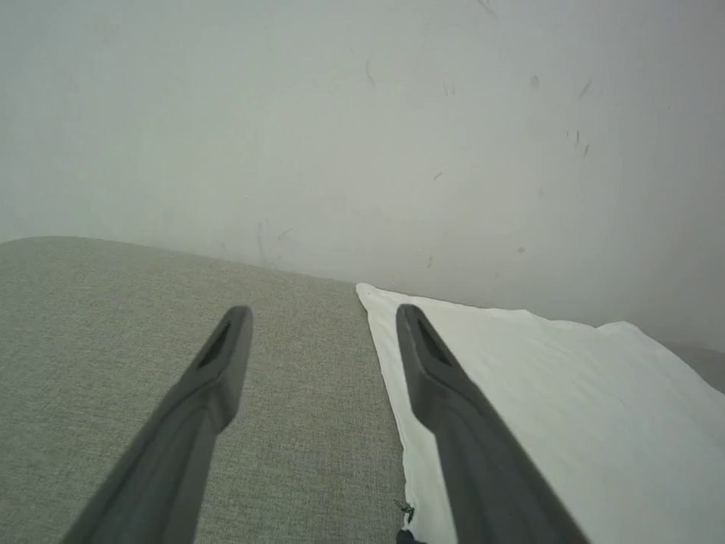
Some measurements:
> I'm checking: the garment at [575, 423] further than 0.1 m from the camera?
yes
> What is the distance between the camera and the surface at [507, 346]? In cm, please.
36
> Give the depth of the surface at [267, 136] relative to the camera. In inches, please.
20
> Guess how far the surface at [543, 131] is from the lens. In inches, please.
19
